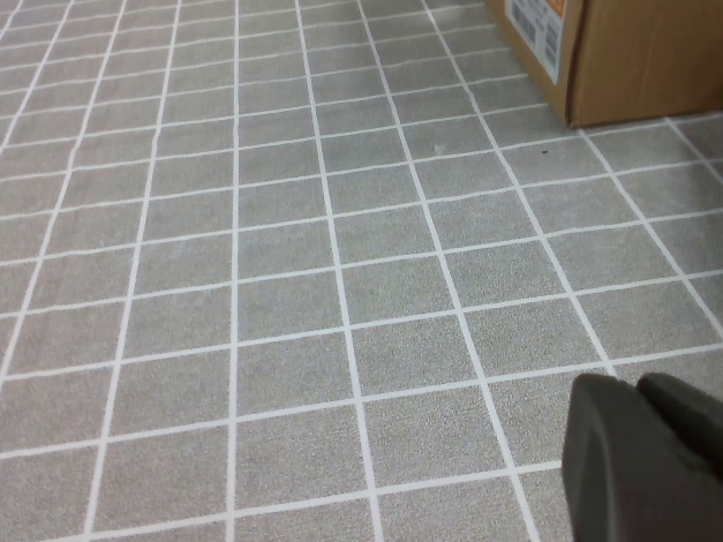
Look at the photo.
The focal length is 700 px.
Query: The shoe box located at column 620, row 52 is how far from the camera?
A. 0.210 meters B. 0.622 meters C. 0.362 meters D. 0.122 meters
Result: C
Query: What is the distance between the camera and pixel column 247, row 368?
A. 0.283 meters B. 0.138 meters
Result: A
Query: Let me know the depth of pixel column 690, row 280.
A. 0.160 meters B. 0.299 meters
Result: B
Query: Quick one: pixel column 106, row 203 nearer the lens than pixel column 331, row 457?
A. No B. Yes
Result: A
